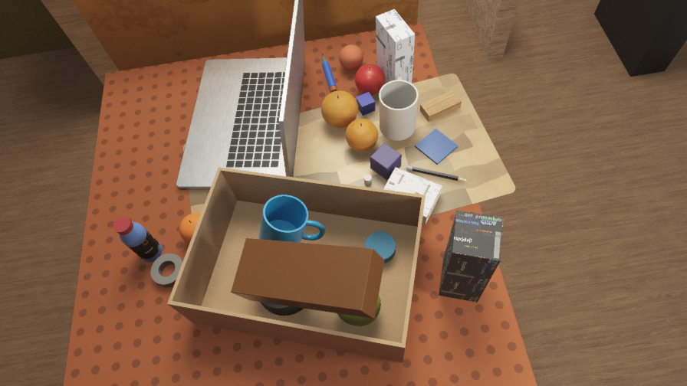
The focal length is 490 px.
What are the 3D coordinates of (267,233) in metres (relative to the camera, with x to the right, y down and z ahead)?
(-0.128, 0.070, 0.830)

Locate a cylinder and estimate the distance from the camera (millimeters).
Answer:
(382,244), 900 millimeters

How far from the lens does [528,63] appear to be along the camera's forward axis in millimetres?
2083

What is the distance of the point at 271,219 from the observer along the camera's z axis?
35.45 inches

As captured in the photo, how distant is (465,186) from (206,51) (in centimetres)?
78.2

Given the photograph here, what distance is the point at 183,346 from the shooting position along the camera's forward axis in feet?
2.842

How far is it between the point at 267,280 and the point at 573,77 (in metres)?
1.771

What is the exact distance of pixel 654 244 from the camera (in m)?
1.653

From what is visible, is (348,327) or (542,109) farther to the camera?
(542,109)

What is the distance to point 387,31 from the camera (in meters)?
0.978

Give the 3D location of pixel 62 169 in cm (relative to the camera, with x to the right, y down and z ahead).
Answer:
(-114.6, -9.5, 199.5)

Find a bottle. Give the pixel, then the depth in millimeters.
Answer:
[138, 239], 877 millimeters

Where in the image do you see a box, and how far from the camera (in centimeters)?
(394,47), 97.8 centimeters

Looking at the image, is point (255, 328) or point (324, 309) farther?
point (255, 328)

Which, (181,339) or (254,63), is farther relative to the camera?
(254,63)

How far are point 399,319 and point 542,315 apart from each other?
2.982ft

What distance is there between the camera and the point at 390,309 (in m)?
0.866

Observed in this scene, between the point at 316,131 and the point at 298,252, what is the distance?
39.0 centimetres

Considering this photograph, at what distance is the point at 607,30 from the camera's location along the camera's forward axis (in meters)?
2.105

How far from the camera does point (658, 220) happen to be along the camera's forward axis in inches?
66.67

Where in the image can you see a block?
(385, 161)
